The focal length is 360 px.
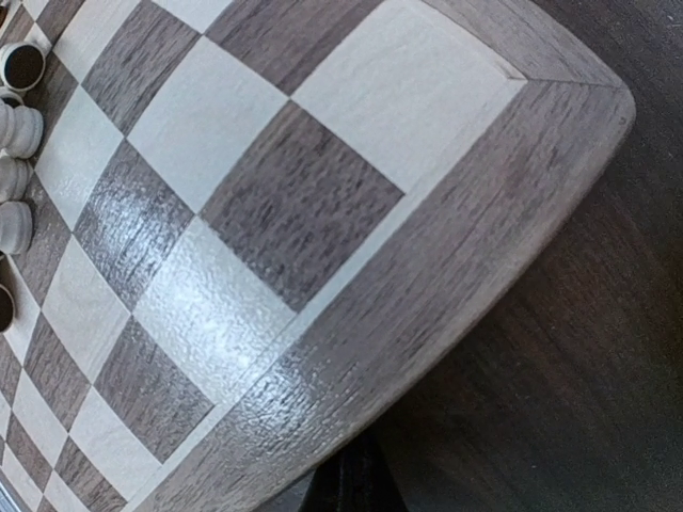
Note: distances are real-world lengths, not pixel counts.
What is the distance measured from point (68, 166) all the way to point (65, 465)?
111 mm

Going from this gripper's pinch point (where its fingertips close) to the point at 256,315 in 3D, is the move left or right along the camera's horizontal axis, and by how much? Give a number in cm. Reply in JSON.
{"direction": "left", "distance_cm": 2.0}

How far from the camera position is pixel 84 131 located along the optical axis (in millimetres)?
85

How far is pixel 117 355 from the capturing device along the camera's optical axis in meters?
0.082

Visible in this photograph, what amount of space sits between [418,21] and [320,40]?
0.022 meters

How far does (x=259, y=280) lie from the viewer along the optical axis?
0.073m

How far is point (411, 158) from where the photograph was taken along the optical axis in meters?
0.067

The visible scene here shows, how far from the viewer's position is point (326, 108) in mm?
71

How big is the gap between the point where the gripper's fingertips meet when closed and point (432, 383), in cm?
2.9

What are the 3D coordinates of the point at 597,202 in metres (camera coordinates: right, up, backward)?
(0.066, 0.013, -0.079)

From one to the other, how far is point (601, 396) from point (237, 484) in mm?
102

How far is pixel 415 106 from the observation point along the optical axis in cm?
6.7

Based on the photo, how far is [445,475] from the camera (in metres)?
0.089

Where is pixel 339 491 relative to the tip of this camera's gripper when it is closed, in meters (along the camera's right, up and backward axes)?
(-0.003, 0.005, 0.028)

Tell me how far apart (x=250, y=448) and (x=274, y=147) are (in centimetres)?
6.8

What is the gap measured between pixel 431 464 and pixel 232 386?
0.198 feet

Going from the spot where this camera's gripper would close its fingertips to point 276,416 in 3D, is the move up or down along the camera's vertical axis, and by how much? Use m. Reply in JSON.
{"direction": "up", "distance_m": 0.019}

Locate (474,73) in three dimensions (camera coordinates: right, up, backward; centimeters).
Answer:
(2.6, 3.7, -6.5)

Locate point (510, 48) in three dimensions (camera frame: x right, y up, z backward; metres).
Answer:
(0.034, 0.043, -0.062)

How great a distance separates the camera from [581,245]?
8.0 cm

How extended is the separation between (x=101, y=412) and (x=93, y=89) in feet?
0.325

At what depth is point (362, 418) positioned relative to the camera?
0.230 ft
